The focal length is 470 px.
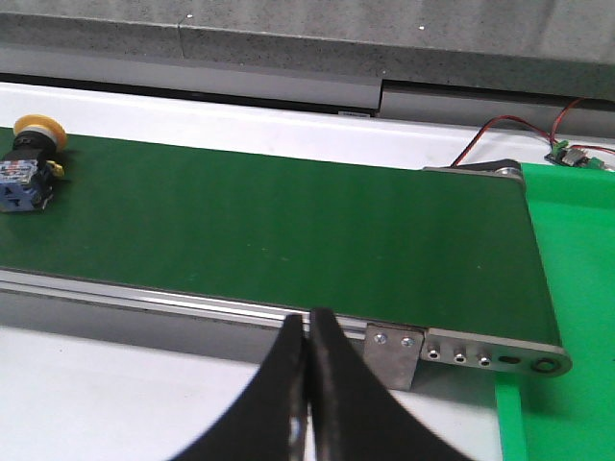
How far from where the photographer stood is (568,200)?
427mm

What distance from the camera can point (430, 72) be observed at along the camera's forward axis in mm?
472

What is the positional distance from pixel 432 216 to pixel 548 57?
8.82 inches

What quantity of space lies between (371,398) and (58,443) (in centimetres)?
31.3

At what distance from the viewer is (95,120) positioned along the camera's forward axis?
21.42 inches

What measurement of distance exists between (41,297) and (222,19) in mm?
333

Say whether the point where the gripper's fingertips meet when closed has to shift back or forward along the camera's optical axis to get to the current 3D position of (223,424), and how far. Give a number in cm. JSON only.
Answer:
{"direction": "back", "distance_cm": 4.7}

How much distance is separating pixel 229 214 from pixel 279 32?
0.768 feet

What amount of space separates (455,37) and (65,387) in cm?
45.6

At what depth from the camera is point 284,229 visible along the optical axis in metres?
0.336

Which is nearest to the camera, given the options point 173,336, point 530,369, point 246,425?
point 246,425

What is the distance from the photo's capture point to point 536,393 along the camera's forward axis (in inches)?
12.33

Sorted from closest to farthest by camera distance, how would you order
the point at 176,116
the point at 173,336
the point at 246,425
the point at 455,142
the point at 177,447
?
the point at 246,425
the point at 177,447
the point at 173,336
the point at 455,142
the point at 176,116

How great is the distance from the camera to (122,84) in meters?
0.569

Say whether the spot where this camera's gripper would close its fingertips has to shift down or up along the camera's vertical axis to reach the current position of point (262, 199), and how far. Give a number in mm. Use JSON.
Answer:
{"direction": "up", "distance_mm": 48}

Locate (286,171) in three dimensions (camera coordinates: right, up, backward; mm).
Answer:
(-20, 40, -379)

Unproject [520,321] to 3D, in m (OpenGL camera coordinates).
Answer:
(0.122, -0.059, -0.278)

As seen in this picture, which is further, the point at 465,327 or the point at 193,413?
the point at 193,413

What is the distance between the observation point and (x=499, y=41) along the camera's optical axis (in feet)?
1.524

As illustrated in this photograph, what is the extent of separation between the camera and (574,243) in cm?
40.3

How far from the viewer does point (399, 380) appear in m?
0.315

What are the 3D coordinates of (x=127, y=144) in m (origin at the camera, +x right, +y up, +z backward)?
(-0.158, 0.065, -0.406)

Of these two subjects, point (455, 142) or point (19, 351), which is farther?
point (455, 142)

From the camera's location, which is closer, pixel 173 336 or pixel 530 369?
pixel 530 369

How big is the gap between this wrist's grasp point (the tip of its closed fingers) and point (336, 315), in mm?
172

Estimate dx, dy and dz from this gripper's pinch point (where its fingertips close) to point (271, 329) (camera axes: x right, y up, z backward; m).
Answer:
(-0.027, -0.040, -0.189)

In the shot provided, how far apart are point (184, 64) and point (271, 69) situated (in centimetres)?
10.3
